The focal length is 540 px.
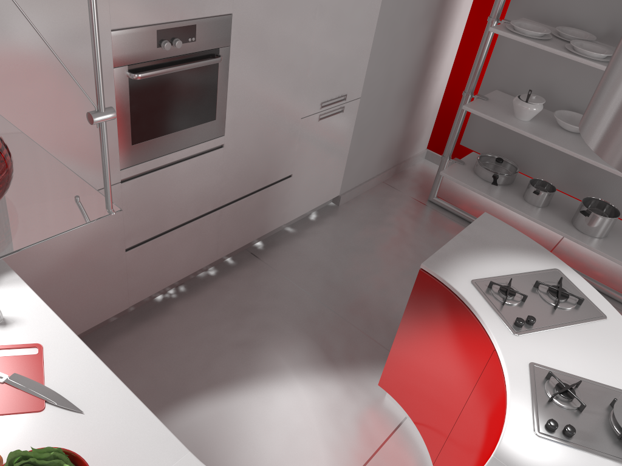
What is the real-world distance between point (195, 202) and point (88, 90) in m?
0.90

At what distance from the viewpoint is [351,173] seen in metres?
3.99

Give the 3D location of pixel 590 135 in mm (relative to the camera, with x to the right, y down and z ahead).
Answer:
(738, -258, 1425)

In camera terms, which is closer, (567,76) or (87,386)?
(87,386)

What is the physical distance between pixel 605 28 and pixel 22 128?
11.0 ft

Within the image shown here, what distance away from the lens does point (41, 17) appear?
1.76 m

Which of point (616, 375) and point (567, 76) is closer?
point (616, 375)

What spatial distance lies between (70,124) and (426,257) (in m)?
2.46

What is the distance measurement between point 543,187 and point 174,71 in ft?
8.82

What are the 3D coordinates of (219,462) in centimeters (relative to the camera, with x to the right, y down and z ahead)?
(-39, 98, 231)

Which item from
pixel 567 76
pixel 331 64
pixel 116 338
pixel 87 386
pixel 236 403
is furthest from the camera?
pixel 567 76

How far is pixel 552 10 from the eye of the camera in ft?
11.6

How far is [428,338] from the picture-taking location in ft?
7.51

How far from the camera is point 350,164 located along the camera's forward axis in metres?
3.91

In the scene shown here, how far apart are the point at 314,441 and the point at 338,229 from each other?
66.4 inches

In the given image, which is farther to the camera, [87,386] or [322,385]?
[322,385]

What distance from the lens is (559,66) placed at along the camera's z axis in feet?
11.9

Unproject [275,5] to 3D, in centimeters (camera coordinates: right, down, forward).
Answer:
(-17, -107, 254)

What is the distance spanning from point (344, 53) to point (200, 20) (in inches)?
44.9

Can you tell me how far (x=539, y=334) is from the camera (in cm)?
196

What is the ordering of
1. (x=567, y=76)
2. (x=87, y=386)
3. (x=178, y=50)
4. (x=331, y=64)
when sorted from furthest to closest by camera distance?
1. (x=567, y=76)
2. (x=331, y=64)
3. (x=178, y=50)
4. (x=87, y=386)

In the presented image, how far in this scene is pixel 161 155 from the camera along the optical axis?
2.46 meters

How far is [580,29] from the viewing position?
3.47m
